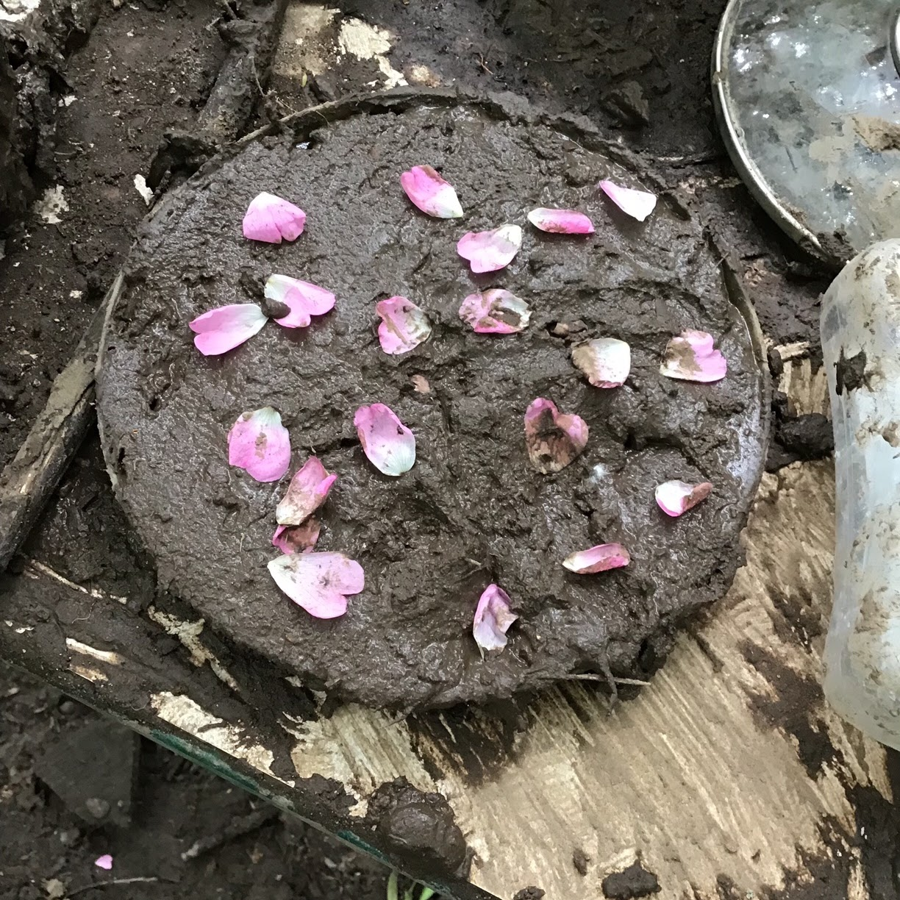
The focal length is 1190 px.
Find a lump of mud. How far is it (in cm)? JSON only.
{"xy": [450, 420], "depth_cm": 42.9}
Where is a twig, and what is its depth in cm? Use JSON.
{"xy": [609, 679], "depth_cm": 41.2}
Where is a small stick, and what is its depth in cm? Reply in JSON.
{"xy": [115, 882], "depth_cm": 57.6}
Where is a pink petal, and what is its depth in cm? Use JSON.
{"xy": [318, 581], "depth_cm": 40.8}
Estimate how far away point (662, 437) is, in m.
0.433
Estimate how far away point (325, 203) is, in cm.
44.9
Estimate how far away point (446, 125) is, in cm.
46.3
